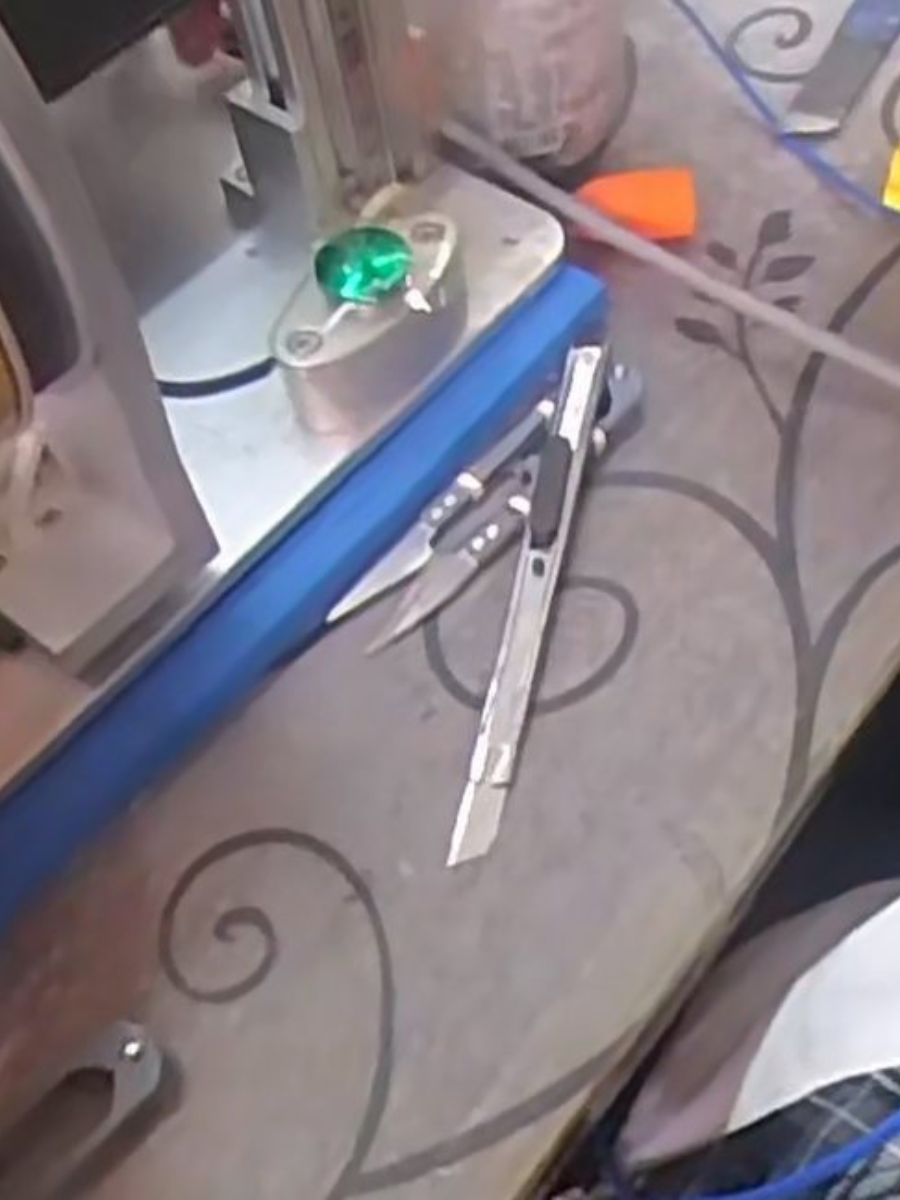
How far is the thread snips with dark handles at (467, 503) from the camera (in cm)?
33.6
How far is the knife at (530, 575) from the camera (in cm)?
32.0
